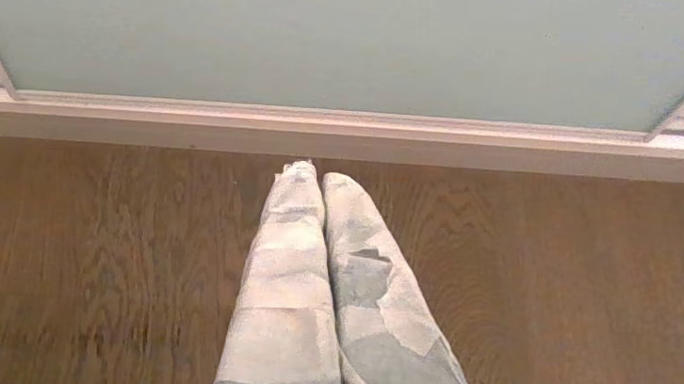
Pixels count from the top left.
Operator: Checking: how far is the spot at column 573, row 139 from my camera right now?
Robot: approx. 84 centimetres
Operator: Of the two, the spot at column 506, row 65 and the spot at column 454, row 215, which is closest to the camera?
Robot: the spot at column 506, row 65
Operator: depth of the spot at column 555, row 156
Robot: approx. 87 centimetres
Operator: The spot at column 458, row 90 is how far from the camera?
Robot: approx. 75 centimetres
